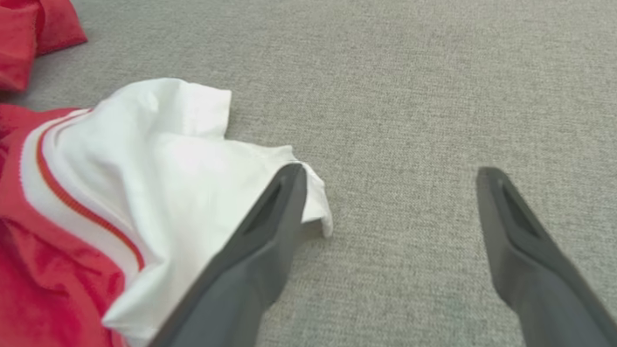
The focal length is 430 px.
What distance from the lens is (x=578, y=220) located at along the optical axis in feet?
0.492

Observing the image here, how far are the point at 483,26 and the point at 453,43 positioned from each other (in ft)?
0.097

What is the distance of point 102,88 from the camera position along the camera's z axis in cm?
24.8

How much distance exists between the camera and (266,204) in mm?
95

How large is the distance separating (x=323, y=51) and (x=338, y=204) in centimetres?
10.9

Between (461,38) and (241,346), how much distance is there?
219 millimetres

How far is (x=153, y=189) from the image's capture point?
147mm

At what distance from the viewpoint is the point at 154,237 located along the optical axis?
0.138 meters

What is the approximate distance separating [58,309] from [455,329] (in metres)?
0.128

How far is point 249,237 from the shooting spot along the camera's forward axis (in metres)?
0.086

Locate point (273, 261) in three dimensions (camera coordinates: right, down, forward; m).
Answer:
(-0.006, 0.017, 0.085)

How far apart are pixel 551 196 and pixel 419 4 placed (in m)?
0.173

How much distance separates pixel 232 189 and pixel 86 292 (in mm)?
56

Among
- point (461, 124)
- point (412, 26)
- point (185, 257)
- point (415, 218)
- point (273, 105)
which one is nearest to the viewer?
point (185, 257)

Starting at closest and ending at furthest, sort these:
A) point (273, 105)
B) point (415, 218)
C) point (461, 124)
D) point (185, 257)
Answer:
1. point (185, 257)
2. point (415, 218)
3. point (461, 124)
4. point (273, 105)

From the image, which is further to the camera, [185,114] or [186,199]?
[185,114]

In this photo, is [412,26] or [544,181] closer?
[544,181]

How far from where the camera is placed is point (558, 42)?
0.225 meters

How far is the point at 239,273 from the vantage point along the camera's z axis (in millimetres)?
78

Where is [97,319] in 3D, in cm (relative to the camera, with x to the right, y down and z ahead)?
(-6.5, 4.5, 14.8)

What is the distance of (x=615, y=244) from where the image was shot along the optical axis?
5.60 inches

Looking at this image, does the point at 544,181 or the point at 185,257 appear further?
the point at 544,181

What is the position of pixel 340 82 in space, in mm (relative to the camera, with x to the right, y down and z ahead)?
(17, -47, 222)
